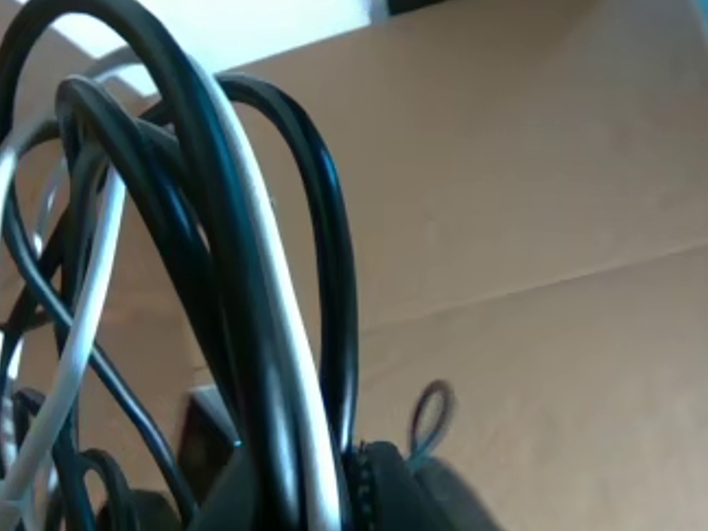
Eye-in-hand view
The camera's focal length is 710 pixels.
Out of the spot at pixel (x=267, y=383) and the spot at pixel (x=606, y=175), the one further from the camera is the spot at pixel (x=606, y=175).
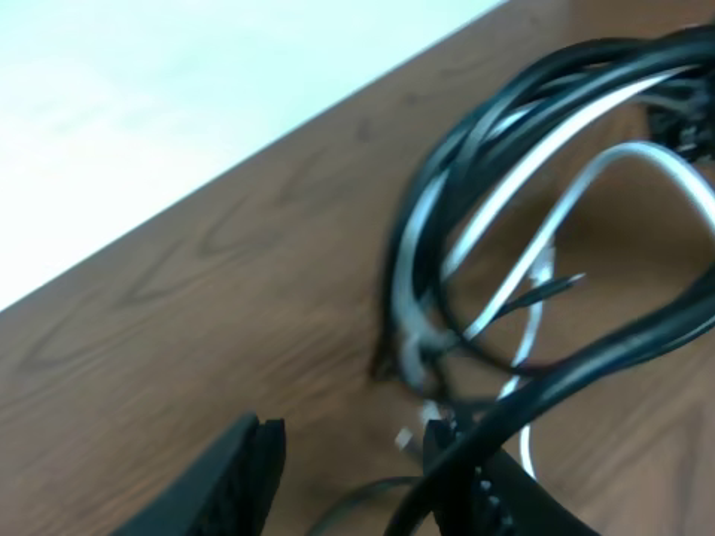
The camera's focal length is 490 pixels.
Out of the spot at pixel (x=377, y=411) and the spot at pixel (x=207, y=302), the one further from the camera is the spot at pixel (x=207, y=302).
